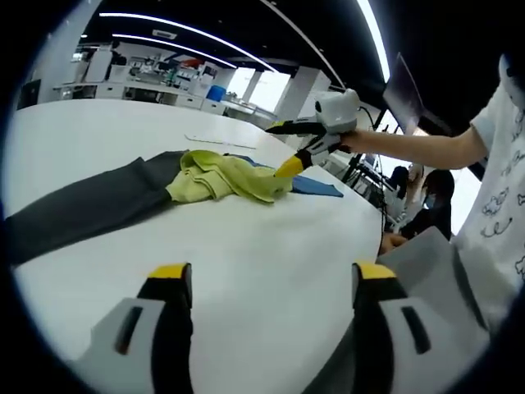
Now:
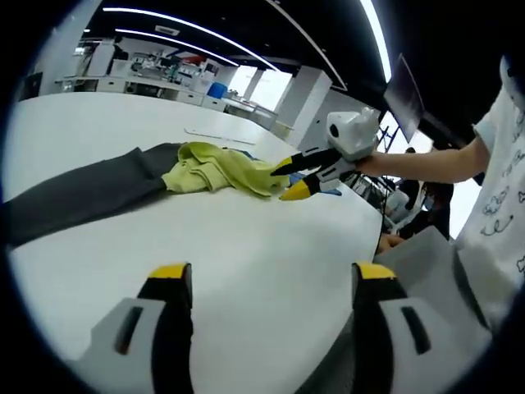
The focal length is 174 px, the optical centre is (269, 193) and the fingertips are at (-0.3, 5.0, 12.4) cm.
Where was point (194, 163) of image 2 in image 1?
[197, 172]
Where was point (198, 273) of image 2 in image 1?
[197, 276]
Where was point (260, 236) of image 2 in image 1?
[264, 243]
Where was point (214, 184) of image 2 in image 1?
[218, 192]
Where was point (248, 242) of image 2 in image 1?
[252, 250]
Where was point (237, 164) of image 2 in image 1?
[240, 171]
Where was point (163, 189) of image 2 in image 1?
[168, 199]
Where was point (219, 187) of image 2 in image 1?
[223, 195]
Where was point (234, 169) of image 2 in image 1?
[237, 176]
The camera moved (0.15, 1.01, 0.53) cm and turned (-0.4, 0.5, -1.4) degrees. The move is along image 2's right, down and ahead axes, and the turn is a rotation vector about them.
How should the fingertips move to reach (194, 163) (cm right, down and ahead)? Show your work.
Match in image 1: (197, 172)
Lens distortion: small
Corrected for the turn = (197, 172) rotated by (0.4, -0.5, 1.4) degrees = (196, 169)
Shift in y = 169 - 163 = 6 px, too small to triangulate
Depth ≈ 30.7 cm
Right of the camera ≈ -14.4 cm
Down from the camera ≈ -5.7 cm
Offset = (right, down, depth) - fingertips = (-14.4, -5.7, 30.7) - (-0.3, 5.0, 12.4) = (-14.1, -10.7, 18.3) cm
Is that point where the fingertips would close? no
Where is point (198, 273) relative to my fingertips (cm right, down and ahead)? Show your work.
Match in image 1: (197, 276)
Lens distortion: too large to triangulate
Depth ≈ 14.8 cm
Right of the camera ≈ -7.1 cm
Down from the camera ≈ 7.9 cm
Offset = (right, down, depth) - fingertips = (-7.1, 7.9, 14.8) - (-0.3, 5.0, 12.4) = (-6.8, 2.9, 2.4) cm
Is that point where the fingertips would close? no
